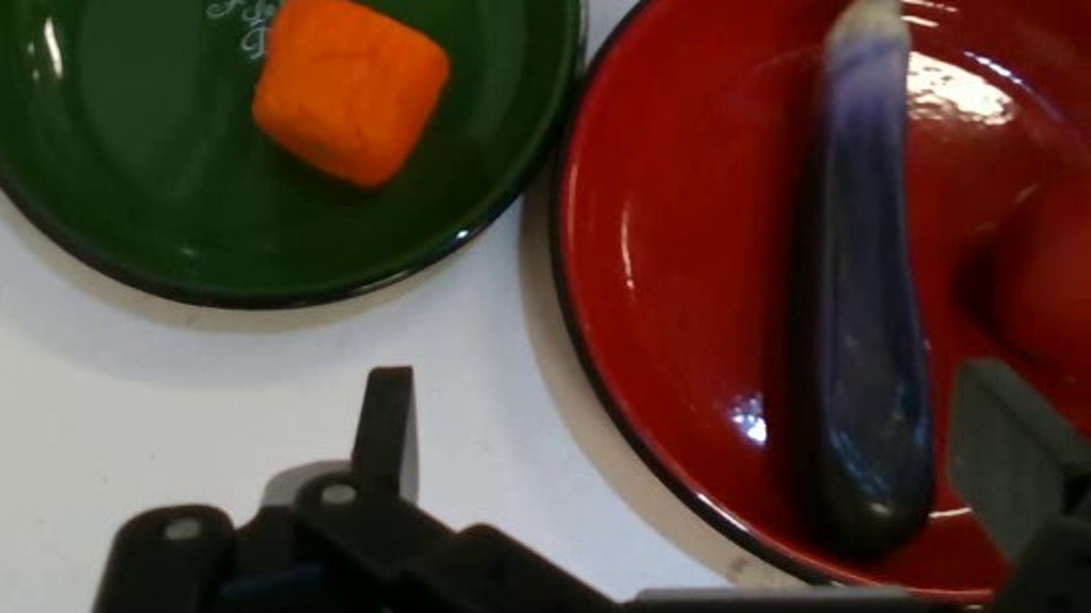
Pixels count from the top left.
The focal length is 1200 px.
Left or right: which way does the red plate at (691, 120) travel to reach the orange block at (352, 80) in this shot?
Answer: left
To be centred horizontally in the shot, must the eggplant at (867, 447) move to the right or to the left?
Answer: left
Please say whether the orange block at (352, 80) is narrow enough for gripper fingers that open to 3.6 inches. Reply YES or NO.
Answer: YES.
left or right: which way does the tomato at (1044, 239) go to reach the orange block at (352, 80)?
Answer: left
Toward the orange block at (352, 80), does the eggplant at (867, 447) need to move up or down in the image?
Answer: up
